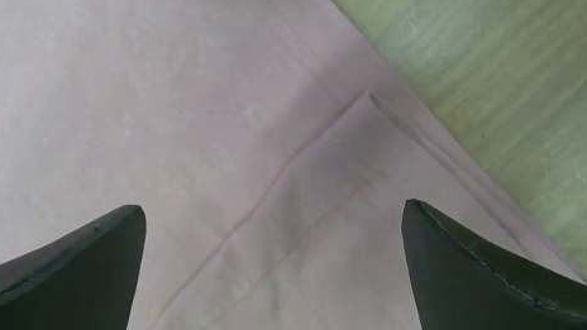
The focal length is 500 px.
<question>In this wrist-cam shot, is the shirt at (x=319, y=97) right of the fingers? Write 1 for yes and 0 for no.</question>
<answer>1</answer>
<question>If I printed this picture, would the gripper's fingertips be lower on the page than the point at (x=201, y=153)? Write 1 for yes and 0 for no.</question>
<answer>1</answer>
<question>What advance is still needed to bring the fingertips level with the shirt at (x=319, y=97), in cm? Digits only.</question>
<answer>6.9</answer>
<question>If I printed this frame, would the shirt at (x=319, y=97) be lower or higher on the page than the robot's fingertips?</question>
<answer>higher</answer>
